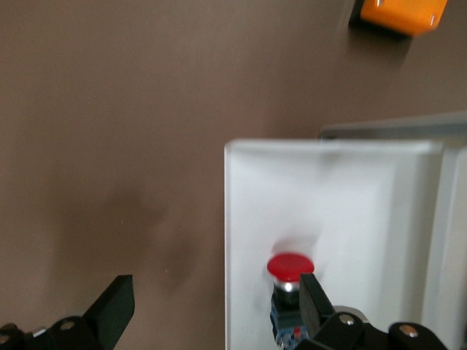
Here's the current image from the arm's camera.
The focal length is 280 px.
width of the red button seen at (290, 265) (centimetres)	3.7
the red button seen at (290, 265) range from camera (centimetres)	22.7
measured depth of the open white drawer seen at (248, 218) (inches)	9.2
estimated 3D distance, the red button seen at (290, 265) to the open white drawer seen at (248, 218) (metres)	0.050
